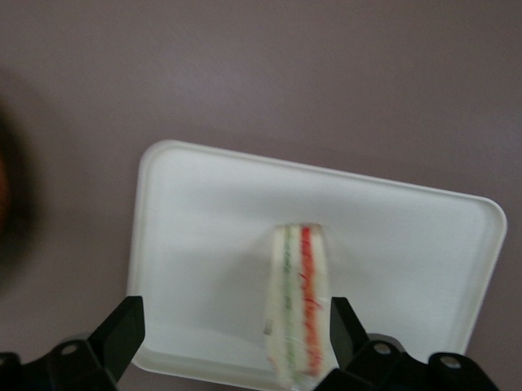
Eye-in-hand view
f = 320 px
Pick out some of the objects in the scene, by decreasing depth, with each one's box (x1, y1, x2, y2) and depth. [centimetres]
- white tray: [128, 141, 507, 389]; 34.1 cm
- wrapped sandwich: [265, 224, 335, 390]; 30.7 cm

